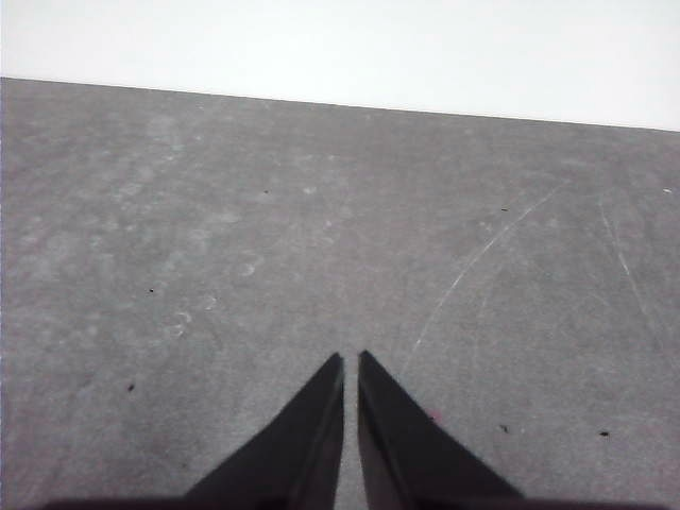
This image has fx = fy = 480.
(1) What's the z-distance of the spot at (276, 288) from the camera?
[A] 6.3 inches
[B] 13.3 inches
Solution: [B] 13.3 inches
(2) What's the z-distance of the spot at (111, 235) from the camera?
[A] 6.7 inches
[B] 9.9 inches
[C] 14.8 inches
Solution: [C] 14.8 inches
(3) What's the z-distance of the spot at (186, 288) from the camera?
[A] 5.9 inches
[B] 12.9 inches
Solution: [B] 12.9 inches
(4) What's the z-distance of the spot at (558, 52) from the camera?
[A] 36.8 inches
[B] 25.7 inches
[C] 18.0 inches
Solution: [B] 25.7 inches
(5) What's the z-distance of the spot at (435, 113) from the camera?
[A] 59.5 inches
[B] 27.9 inches
[C] 126.7 inches
[D] 13.1 inches
Solution: [B] 27.9 inches
(6) What's the z-distance of the spot at (589, 174) from the camera?
[A] 21.8 inches
[B] 42.4 inches
Solution: [A] 21.8 inches
(7) depth from camera for the spot at (592, 393)
[A] 19.8 inches
[B] 10.9 inches
[C] 36.0 inches
Solution: [B] 10.9 inches
(8) Find the real distance, not the image one, between the spot at (589, 174) and the spot at (558, 52).
[A] 16.9 inches
[B] 8.2 inches
[C] 34.8 inches
[D] 4.0 inches
Solution: [B] 8.2 inches
